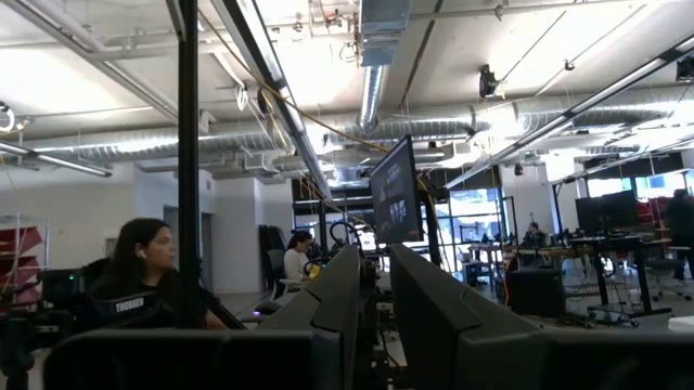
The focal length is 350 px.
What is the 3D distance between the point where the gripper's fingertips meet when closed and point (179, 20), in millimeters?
915

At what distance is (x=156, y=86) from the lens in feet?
11.119

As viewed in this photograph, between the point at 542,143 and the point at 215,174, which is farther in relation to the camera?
the point at 215,174

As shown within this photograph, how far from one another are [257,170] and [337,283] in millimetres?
5556

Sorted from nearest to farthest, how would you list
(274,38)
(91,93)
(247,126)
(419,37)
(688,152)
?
(274,38)
(419,37)
(91,93)
(247,126)
(688,152)

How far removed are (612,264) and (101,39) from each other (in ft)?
17.204

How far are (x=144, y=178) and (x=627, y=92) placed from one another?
20.687 ft

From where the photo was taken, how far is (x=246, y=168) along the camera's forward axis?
5179 millimetres

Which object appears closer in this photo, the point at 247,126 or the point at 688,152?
the point at 247,126

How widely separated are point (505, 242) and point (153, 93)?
15.306 feet

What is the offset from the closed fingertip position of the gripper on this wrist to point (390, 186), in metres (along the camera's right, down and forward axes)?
(0.174, -0.057, 1.275)

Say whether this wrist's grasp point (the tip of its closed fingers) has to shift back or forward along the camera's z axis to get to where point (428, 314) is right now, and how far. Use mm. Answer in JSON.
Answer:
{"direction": "back", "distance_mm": 38}

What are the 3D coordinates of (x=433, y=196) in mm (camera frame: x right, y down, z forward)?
(379, 0, 1494)

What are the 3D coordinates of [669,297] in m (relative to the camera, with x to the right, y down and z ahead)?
(3.358, 1.039, 3.593)

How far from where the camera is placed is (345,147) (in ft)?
16.187

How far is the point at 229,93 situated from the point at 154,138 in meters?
1.068

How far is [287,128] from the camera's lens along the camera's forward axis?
3.783 m

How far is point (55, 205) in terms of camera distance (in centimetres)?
449.9

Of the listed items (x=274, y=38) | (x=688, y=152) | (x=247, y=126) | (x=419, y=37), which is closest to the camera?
(x=274, y=38)

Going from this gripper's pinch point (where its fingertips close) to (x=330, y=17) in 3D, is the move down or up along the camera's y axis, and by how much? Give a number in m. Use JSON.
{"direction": "up", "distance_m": 1.395}

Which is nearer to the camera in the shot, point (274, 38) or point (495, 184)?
point (274, 38)

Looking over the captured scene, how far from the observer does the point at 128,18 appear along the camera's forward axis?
8.400ft

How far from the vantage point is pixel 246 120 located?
428.7 cm

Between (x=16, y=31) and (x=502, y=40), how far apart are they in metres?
4.065

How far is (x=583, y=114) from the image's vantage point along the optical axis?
13.662 ft

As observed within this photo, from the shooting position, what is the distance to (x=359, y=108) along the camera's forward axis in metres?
4.225

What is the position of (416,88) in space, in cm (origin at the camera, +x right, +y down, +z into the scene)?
(84.6, -125.8, 407.0)
